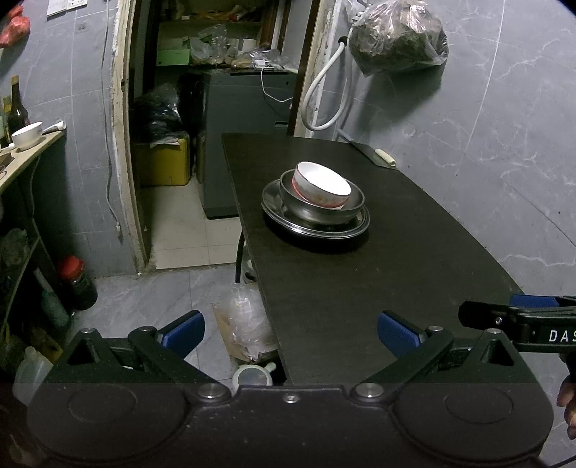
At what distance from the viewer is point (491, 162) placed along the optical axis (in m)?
0.43

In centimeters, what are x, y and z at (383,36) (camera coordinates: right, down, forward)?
(22.8, -52.1, 48.4)

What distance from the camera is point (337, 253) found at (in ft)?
1.20

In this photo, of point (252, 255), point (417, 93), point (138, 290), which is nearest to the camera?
point (252, 255)

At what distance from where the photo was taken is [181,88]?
157.7 centimetres

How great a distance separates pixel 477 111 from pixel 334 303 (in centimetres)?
53.7

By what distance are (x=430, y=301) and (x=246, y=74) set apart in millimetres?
1265

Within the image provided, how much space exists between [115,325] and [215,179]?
3.045 ft

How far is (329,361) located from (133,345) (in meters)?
0.20

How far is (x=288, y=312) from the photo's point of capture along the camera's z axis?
274 millimetres

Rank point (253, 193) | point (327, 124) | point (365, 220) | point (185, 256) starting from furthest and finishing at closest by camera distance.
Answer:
point (185, 256) → point (327, 124) → point (253, 193) → point (365, 220)

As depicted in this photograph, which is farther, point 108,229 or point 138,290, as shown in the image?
point 138,290

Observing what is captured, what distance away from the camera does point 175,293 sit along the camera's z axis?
113.8cm

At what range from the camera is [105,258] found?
41.24 inches

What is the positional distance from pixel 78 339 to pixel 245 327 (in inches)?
26.11

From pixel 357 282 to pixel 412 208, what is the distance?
296 mm

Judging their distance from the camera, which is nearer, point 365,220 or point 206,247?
point 365,220

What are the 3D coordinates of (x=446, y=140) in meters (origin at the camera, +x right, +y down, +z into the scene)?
(0.380, -0.261, 0.538)

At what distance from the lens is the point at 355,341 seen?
25.8 centimetres

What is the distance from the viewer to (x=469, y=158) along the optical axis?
0.48 metres

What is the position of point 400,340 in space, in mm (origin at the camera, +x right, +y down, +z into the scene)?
(52, 44, 115)

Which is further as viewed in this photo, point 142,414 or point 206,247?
point 206,247

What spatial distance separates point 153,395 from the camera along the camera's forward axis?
0.166 feet
